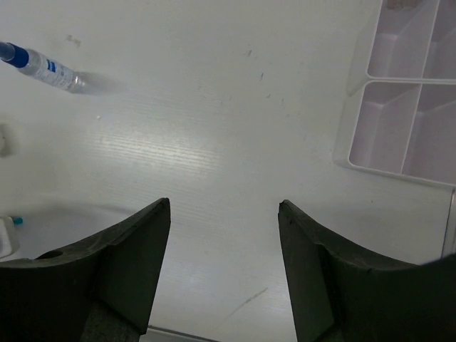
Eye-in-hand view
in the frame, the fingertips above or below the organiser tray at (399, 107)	Below
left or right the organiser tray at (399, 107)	Right
